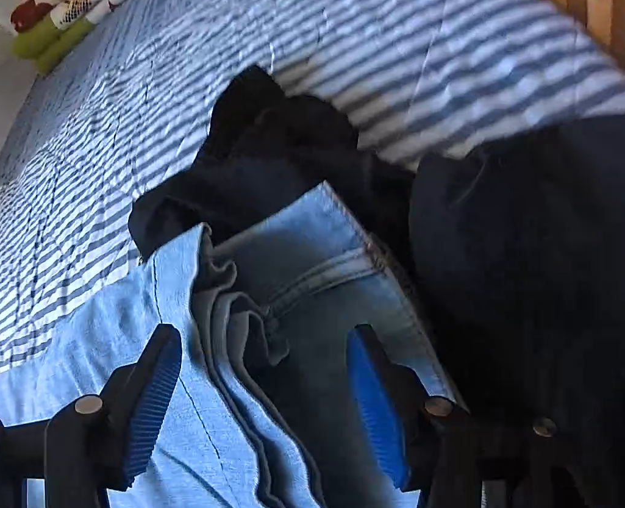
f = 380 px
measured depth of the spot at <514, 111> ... 181 mm
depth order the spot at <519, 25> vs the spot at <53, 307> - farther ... The spot at <53, 307>
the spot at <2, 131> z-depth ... 1011 mm
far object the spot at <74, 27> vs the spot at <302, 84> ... The spot at <74, 27>
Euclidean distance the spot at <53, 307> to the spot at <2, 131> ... 1226 mm
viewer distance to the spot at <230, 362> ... 129 mm
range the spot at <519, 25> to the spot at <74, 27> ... 1315 mm
